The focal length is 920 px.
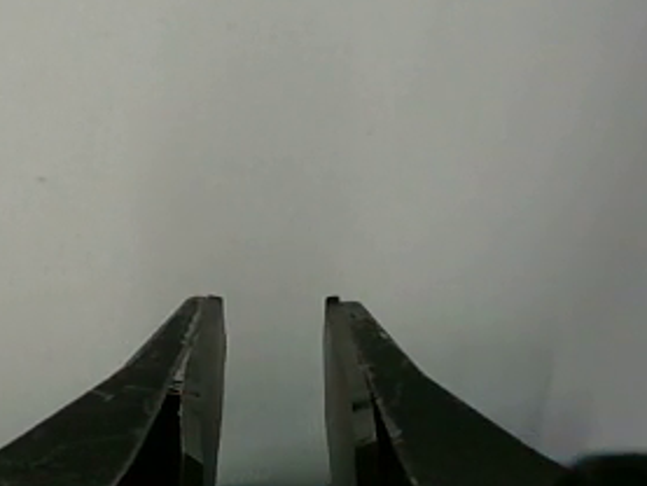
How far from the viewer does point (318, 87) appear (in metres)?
0.371

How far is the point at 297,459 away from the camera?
444 mm

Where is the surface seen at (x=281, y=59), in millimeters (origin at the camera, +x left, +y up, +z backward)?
(17, 72, -358)

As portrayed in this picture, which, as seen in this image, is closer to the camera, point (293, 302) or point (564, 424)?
point (293, 302)

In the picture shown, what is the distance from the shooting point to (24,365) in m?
0.354

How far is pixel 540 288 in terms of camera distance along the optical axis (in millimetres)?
484

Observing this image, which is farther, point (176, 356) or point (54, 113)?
point (54, 113)

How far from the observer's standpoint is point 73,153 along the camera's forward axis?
1.084 feet

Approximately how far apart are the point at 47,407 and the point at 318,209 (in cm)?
13.8

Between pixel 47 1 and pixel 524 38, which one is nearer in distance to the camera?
pixel 47 1

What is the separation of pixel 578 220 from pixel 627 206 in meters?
0.034

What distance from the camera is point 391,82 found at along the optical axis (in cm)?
38.8

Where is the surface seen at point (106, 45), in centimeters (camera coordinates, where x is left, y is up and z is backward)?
(7.7, 7.0, -32.1)

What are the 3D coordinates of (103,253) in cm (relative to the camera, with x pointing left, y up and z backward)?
(8.5, -0.4, -35.2)

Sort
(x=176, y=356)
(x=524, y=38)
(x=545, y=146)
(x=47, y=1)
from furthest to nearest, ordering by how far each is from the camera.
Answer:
(x=545, y=146) → (x=524, y=38) → (x=47, y=1) → (x=176, y=356)

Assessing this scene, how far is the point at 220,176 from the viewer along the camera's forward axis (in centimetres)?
36.5

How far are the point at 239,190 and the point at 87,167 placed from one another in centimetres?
6.4

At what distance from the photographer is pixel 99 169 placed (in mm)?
338

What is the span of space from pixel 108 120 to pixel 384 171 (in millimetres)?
128

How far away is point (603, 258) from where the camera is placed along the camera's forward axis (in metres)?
0.499

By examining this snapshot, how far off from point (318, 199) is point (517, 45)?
0.378 feet

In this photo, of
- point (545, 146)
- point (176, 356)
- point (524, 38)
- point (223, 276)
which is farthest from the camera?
point (545, 146)

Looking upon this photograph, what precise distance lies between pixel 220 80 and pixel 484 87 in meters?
0.129
